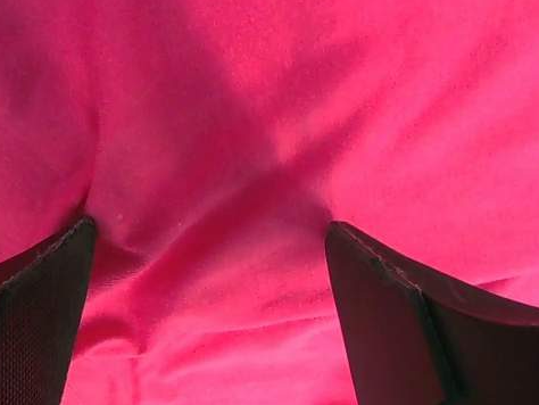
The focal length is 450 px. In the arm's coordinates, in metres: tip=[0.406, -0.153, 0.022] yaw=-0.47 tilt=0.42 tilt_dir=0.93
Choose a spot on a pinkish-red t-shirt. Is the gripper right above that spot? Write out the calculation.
Pinkish-red t-shirt: pixel (224, 76)
Spot straight below the gripper: (213, 227)
Error right in the picture ≈ 0.004 m
Error up in the picture ≈ 0.050 m
Picture right, in the arm's axes = (cos(yaw), sin(yaw)) = (cos(-0.47), sin(-0.47)) = (0.892, -0.453)
Picture up, in the arm's axes = (-sin(yaw), cos(yaw)) = (0.453, 0.892)
Move = error right × picture right + error up × picture up = 0.004 × (0.892, -0.453) + 0.050 × (0.453, 0.892) = (0.026, 0.043) m
Goal = tip + move = (0.406, -0.153) + (0.026, 0.043) = (0.432, -0.110) m
Distance to move = √(0.026² + 0.043²) = 0.050 m
Lined up (within 0.02 m)? 0.050 ≥ 0.02, so no
